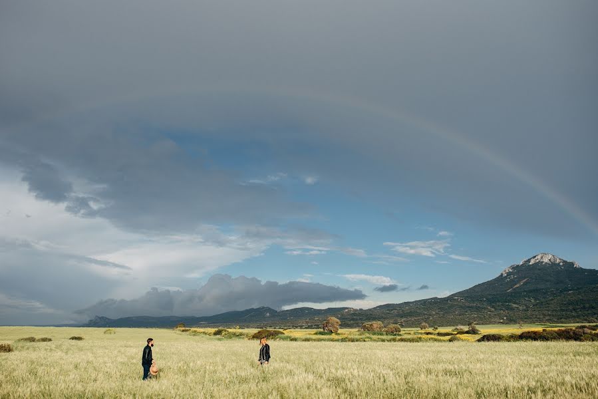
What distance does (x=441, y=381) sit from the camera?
38.6ft

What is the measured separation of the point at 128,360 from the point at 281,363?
1188 cm

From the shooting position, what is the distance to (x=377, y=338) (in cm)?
6138

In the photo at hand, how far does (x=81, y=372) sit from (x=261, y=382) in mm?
10432

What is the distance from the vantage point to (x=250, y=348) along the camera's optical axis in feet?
114

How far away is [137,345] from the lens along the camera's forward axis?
138 feet

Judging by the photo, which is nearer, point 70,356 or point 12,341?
point 70,356

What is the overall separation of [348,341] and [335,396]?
4830cm

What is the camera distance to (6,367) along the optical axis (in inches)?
723

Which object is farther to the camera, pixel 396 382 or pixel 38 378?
pixel 38 378

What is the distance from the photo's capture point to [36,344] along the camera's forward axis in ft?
127

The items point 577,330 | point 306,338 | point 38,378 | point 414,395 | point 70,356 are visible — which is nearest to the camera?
point 414,395

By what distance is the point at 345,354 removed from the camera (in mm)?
26156

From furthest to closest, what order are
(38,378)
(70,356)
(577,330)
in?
(577,330), (70,356), (38,378)

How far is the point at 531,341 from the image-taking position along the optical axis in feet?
137

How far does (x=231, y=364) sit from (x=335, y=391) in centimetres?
1092

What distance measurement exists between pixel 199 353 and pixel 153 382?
55.0ft

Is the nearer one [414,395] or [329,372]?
[414,395]

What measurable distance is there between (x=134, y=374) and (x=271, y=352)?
570 inches

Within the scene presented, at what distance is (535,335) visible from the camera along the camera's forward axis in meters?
45.1

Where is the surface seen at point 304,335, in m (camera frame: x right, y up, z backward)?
(1.21, -27.60, -68.38)

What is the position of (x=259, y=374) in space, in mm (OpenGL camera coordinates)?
(-1800, -7907, -15203)

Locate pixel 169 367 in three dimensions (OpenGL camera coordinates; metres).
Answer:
(-7.25, -9.44, -18.94)
